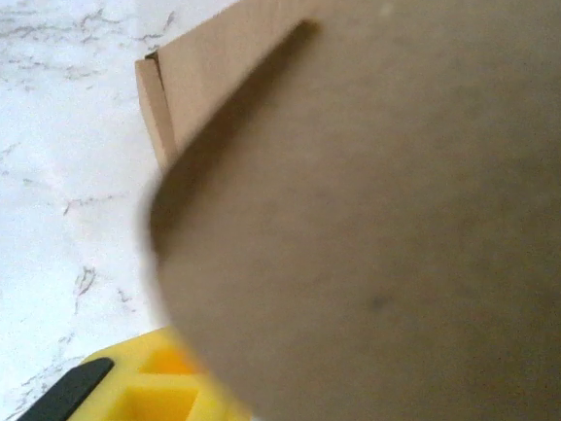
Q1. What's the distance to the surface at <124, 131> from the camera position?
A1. I'd say 8.0in.

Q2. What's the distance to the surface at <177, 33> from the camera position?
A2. I'd say 8.8in.

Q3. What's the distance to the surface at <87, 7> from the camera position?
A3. I'd say 8.1in.

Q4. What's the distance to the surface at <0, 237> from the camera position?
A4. I'd say 7.0in.

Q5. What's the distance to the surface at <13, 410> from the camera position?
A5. I'd say 6.6in.

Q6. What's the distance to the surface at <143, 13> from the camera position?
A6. I'd say 8.5in.

